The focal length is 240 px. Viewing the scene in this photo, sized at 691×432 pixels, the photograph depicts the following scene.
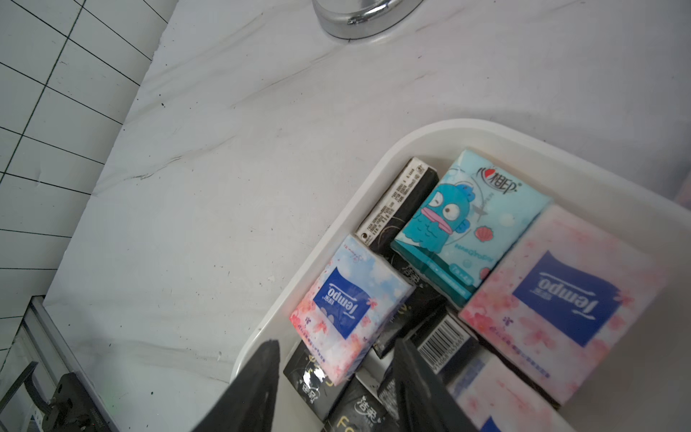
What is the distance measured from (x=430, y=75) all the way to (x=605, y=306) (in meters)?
0.208

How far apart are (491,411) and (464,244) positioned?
0.247 ft

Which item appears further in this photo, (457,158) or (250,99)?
(250,99)

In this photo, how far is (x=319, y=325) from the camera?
0.532ft

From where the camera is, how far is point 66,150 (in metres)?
0.407

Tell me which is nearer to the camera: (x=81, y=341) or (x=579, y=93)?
(x=579, y=93)

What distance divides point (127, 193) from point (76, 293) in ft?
0.548

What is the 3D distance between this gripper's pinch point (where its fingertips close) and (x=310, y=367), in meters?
0.109

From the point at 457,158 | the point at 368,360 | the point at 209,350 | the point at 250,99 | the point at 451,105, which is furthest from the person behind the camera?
the point at 250,99

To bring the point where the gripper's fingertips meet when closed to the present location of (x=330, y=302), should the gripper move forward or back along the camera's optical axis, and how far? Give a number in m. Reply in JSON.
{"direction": "forward", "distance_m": 0.068}

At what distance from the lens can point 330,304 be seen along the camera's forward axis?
0.534 ft

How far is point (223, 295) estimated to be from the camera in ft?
0.881

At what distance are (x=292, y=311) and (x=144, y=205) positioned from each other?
0.336m

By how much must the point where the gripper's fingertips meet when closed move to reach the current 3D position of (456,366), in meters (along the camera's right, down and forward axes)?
(0.065, 0.026, 0.037)

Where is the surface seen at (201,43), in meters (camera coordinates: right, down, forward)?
(-0.233, -0.274, 0.412)

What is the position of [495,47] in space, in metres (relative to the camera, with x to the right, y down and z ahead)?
(0.140, -0.140, 0.214)

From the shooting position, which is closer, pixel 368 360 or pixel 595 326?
pixel 595 326

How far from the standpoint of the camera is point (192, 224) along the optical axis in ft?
1.037

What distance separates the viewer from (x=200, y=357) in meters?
0.261

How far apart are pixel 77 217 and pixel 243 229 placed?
0.400m

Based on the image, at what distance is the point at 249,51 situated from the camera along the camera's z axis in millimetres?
354

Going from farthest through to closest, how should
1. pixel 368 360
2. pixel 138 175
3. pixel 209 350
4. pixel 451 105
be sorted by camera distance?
pixel 138 175 → pixel 209 350 → pixel 451 105 → pixel 368 360

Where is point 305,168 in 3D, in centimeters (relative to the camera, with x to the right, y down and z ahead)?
(-3.6, -4.9, 26.6)

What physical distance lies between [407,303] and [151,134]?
0.472 metres

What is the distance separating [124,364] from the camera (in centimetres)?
30.2

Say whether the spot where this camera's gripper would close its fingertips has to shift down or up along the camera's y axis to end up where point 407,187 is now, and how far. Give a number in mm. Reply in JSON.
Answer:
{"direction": "up", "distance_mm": 69}

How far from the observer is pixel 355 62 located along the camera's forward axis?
0.273 meters
